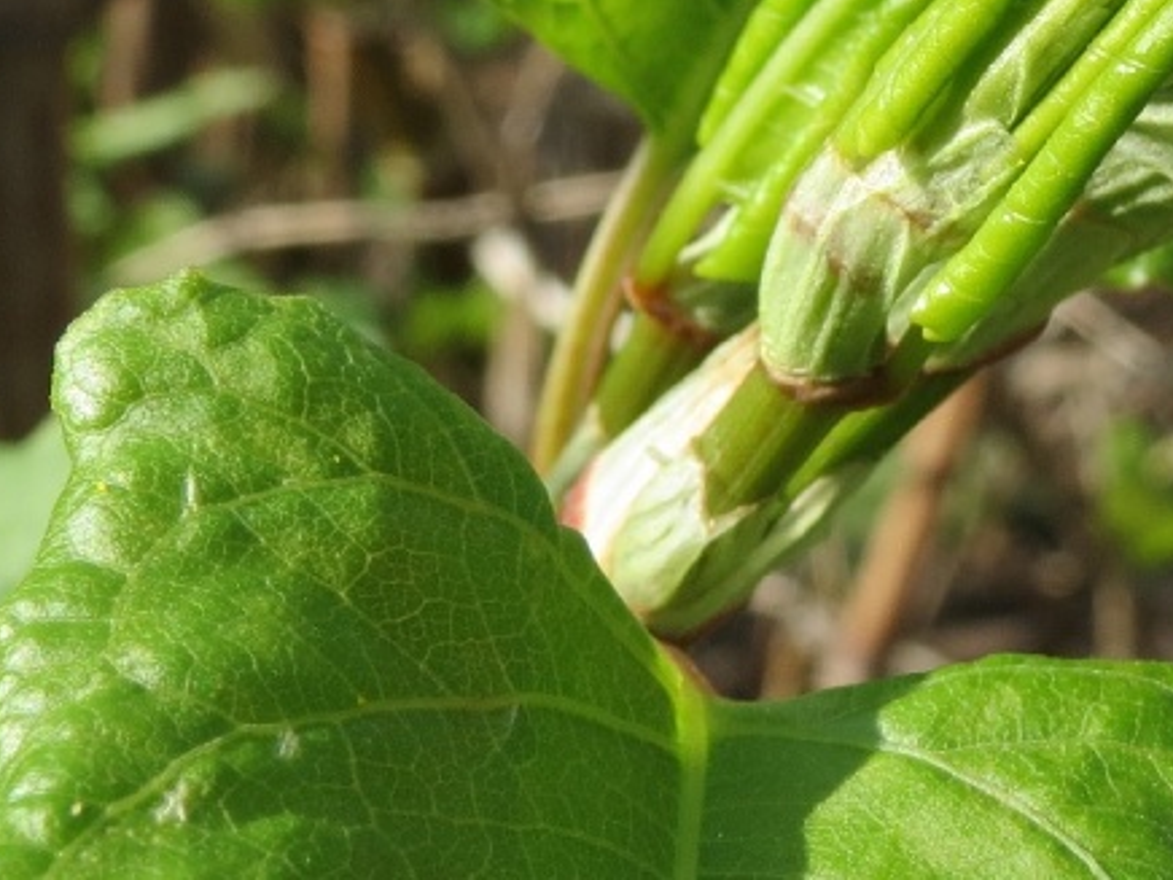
The green stem at column 601, row 297 appears at a camera distance of 19.5 centimetres.
In reality, the green stem at column 601, row 297 is 0.3 centimetres wide.
